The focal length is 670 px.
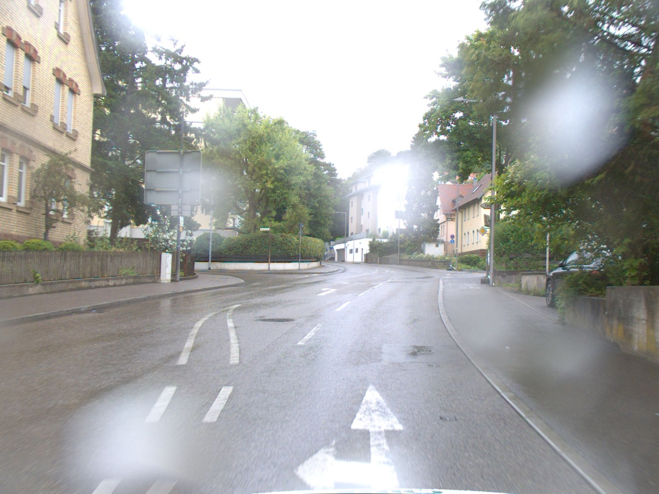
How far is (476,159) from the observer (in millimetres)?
35611

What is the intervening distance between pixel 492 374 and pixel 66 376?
200 inches

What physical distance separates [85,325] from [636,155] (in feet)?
33.8

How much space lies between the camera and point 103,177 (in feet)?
99.2

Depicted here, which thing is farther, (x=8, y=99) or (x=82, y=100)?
(x=82, y=100)

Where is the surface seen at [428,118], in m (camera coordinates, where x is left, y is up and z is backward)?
(-5.63, 7.01, -37.72)

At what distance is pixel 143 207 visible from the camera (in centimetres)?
3325

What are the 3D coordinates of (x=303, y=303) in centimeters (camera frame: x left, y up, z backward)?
(74, -153, -1910)

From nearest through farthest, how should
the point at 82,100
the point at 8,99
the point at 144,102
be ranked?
1. the point at 8,99
2. the point at 82,100
3. the point at 144,102

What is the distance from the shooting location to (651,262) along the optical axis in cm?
1169

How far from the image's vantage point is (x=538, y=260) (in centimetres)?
2984

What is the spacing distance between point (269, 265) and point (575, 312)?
3323 cm

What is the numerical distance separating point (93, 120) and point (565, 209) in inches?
837

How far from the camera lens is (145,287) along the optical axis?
22763 millimetres

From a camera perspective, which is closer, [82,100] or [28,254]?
[28,254]

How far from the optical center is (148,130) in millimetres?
32461

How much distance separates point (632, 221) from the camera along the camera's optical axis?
9.74m

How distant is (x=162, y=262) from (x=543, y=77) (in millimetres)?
19444

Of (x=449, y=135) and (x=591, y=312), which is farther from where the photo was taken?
(x=449, y=135)

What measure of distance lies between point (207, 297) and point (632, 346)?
13924mm

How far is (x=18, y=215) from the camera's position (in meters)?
20.8

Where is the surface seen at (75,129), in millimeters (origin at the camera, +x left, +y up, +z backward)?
(9633, 4267, -25664)

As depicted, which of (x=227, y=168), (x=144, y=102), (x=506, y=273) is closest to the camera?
(x=506, y=273)
